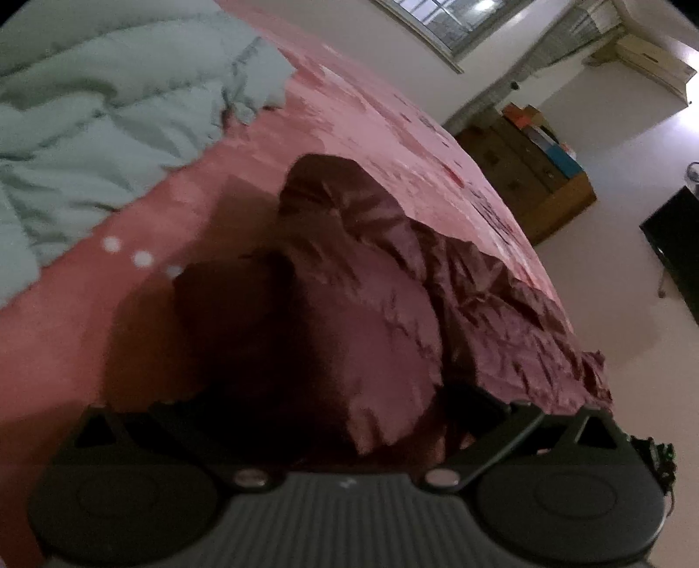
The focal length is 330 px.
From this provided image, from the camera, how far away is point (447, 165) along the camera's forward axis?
0.627 m

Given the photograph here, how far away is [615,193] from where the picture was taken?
129.1 centimetres

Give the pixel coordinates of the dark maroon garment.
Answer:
(372, 306)

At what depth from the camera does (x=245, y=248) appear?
0.590 ft

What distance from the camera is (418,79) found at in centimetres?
178.2

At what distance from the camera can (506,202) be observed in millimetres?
1633

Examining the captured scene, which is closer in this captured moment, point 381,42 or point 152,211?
point 152,211

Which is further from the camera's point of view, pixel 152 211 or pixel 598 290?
pixel 598 290

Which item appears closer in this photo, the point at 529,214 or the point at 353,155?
the point at 353,155

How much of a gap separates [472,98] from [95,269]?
2513mm

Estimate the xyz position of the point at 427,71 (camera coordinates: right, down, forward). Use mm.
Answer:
(533, -1586, 1732)

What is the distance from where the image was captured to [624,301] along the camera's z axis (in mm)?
1177

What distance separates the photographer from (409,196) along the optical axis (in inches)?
14.89

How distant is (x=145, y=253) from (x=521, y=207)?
1.829 metres

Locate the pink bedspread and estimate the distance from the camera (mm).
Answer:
(393, 130), 493 mm

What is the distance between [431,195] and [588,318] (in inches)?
56.52

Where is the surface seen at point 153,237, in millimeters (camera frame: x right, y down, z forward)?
(-100, -36, 144)

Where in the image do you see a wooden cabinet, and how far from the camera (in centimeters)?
(524, 174), 156.7 centimeters

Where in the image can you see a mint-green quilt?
(87,109)

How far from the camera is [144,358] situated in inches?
4.63

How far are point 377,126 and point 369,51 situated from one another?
1.789 metres
